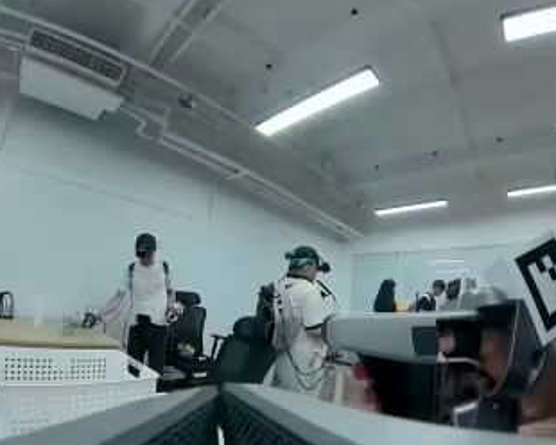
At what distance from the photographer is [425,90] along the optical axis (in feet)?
10.768

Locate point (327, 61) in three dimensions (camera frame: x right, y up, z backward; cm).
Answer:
(61.2, 182.8, -295.9)

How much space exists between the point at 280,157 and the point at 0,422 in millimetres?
4674

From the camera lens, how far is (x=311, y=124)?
13.607ft

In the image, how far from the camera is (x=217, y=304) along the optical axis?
3.614 m

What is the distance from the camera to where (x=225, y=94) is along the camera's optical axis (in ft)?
11.205

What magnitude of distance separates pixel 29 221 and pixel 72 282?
777mm

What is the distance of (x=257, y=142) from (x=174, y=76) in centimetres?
161.0

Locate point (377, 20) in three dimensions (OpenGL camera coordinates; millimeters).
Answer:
(1053, 1991, -2414)

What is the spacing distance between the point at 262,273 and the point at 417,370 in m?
4.284

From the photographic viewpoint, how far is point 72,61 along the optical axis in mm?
1744

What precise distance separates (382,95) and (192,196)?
286.4 centimetres

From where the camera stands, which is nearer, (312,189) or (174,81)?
(174,81)

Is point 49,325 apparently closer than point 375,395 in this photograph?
No

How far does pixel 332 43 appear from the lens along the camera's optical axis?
8.917 ft

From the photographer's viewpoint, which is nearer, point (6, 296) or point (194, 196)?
point (6, 296)

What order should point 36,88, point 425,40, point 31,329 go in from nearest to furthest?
point 31,329 → point 36,88 → point 425,40

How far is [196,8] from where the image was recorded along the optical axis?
2100 mm

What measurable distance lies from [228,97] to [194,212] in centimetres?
163.0

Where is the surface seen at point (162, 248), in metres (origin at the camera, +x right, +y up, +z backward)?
(-1.410, -0.308, -3.099)

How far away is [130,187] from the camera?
2.884m

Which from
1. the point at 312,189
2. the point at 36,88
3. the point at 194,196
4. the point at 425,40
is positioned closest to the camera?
the point at 36,88

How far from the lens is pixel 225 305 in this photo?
3.700 metres
